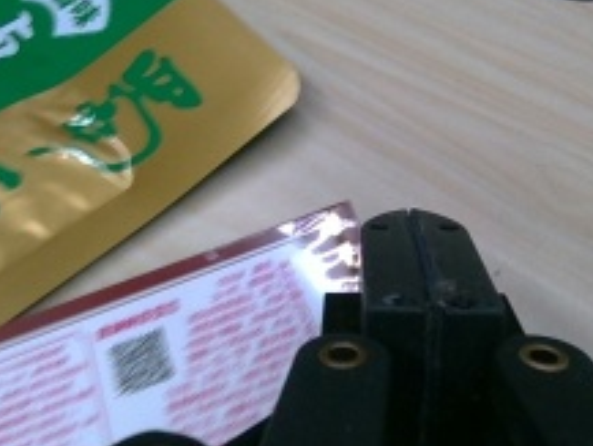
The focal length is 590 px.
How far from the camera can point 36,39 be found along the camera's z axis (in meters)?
0.193

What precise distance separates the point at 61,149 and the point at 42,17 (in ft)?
0.173

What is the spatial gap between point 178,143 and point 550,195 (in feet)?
0.347

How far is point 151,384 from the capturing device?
4.81 inches

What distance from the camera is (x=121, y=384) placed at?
123mm

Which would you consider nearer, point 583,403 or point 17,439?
point 583,403

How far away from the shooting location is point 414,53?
18.8 cm

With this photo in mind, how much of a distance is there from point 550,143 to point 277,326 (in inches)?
3.92

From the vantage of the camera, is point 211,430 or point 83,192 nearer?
point 211,430

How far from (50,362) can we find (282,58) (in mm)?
105

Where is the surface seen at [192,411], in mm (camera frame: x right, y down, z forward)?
(-20, 37, 119)

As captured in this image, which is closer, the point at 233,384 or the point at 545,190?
the point at 233,384

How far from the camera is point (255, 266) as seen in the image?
13.2 cm

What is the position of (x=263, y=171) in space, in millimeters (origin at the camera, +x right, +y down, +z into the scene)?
(-9, -15, 172)

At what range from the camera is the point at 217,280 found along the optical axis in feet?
0.430

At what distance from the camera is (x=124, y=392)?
12.2 centimetres

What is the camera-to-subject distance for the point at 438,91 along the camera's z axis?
0.180 meters
